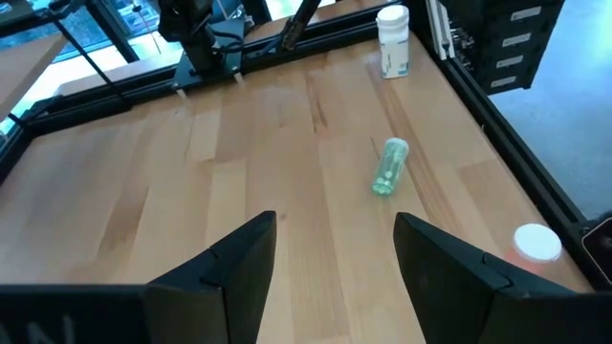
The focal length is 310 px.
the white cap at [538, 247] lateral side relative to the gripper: right
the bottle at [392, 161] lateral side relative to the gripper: right
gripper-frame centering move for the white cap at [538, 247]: right by 0.142 metres, then down by 0.059 metres
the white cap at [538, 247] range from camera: 0.203 metres
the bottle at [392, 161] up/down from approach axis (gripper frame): down by 0.044 metres
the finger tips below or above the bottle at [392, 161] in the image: below
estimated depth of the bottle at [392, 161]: 0.328 metres
